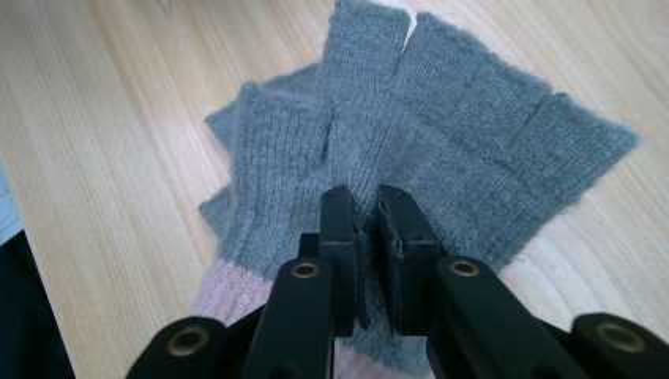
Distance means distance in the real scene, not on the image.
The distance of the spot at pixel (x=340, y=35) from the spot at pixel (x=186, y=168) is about 11.8 cm.
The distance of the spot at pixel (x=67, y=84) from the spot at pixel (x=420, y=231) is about 22.6 cm.
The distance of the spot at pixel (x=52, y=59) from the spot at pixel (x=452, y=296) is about 25.5 cm.
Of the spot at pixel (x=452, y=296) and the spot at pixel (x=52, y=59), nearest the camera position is the spot at pixel (x=452, y=296).
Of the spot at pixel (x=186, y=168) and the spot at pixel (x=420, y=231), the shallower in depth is the spot at pixel (x=420, y=231).
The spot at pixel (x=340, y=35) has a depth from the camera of 11.0 cm.
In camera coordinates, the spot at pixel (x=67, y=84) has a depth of 19.9 cm.
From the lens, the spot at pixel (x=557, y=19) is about 18.5 cm away.
